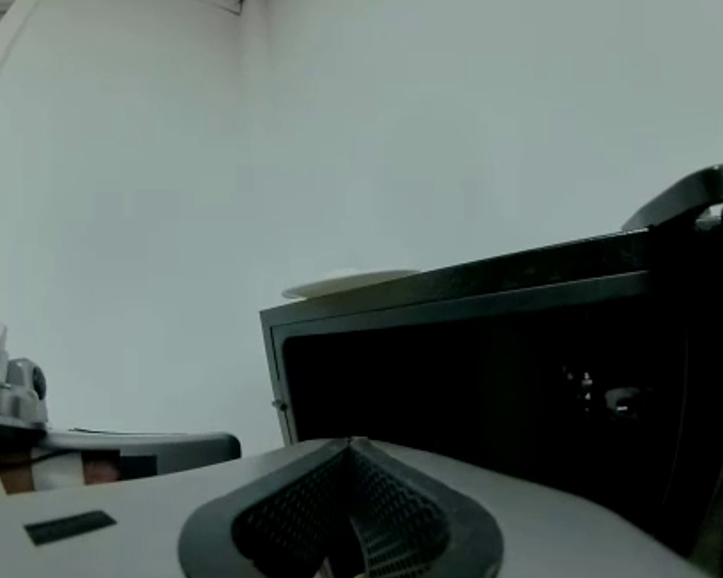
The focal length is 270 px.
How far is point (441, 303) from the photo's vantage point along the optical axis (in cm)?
15.9

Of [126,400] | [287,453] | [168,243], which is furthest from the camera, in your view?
[168,243]

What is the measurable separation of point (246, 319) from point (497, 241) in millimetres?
719

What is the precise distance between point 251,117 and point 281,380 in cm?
106.1

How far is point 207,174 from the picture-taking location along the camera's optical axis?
2.469 ft

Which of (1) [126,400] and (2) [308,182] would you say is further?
(2) [308,182]

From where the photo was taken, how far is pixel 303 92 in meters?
0.734

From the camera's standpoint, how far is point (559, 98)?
35.7cm

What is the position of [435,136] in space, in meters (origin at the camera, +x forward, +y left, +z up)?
(0.508, -0.154, 0.316)

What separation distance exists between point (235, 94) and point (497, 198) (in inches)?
40.51

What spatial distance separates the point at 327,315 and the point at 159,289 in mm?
642

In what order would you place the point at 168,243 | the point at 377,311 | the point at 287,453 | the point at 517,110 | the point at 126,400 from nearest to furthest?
1. the point at 287,453
2. the point at 377,311
3. the point at 517,110
4. the point at 126,400
5. the point at 168,243

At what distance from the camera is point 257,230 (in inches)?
34.10

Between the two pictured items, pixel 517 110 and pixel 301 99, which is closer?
pixel 517 110

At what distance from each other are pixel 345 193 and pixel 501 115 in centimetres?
39.1

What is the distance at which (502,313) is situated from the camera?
137 mm

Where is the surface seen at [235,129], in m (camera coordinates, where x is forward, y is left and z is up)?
(0.845, 0.450, 0.587)

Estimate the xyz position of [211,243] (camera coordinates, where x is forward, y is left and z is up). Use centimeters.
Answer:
(73.7, 45.2, 14.4)

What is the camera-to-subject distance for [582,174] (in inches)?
14.02

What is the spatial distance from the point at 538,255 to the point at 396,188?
0.494 meters

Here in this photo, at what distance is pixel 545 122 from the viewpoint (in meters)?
0.380

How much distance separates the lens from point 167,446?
8.6 centimetres

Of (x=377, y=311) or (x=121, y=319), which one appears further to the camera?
(x=121, y=319)
